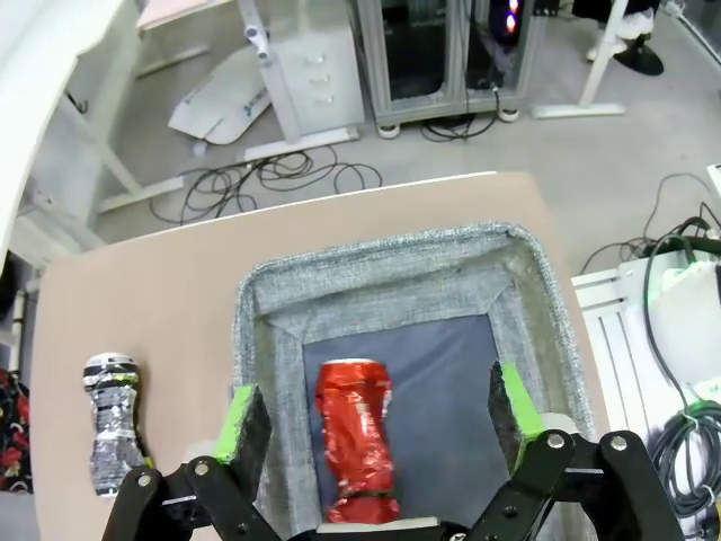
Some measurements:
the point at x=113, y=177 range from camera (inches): 63.1
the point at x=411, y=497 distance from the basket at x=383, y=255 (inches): 7.4
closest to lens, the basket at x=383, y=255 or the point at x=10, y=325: basket at x=383, y=255
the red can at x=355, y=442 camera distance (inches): 10.2
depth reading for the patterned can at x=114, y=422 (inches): 11.6
